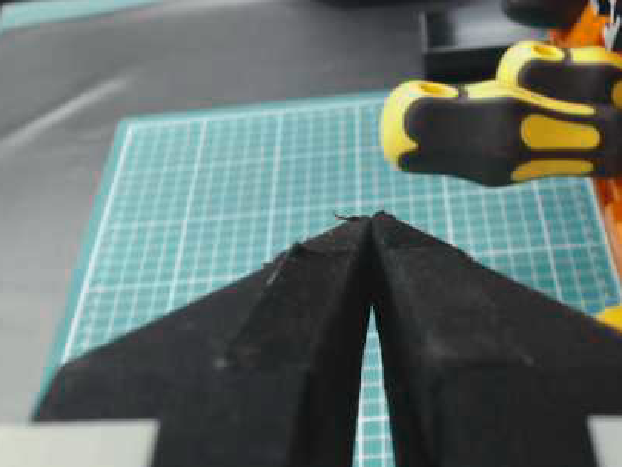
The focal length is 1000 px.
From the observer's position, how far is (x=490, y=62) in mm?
598

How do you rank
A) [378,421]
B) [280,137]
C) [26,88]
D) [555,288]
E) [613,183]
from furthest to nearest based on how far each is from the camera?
1. [26,88]
2. [280,137]
3. [555,288]
4. [378,421]
5. [613,183]

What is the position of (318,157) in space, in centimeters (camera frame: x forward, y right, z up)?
(56.7, 0.4, 4.3)

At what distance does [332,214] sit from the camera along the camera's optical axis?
530mm

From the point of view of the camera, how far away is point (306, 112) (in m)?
0.600

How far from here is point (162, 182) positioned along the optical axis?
1.871 feet

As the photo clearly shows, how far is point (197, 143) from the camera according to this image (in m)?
0.593

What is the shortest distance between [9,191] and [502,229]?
0.935ft

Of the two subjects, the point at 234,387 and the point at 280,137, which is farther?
the point at 280,137

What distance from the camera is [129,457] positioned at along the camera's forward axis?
69 millimetres

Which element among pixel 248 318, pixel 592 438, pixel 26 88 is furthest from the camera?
pixel 26 88

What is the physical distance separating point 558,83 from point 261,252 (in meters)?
0.241

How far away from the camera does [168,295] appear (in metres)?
0.502

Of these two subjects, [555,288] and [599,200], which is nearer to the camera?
[599,200]

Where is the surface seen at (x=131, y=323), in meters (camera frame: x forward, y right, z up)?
(0.492, -0.088, -0.044)

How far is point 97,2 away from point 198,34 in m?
0.102

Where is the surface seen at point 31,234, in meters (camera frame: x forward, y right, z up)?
(0.555, -0.153, 0.000)

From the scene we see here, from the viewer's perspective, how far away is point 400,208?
525 mm

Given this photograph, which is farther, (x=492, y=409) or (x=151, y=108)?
(x=151, y=108)

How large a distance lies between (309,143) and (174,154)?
3.16 inches

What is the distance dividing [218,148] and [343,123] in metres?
0.074

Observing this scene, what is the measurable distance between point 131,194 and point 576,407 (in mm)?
509

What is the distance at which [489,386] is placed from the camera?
2.99 inches
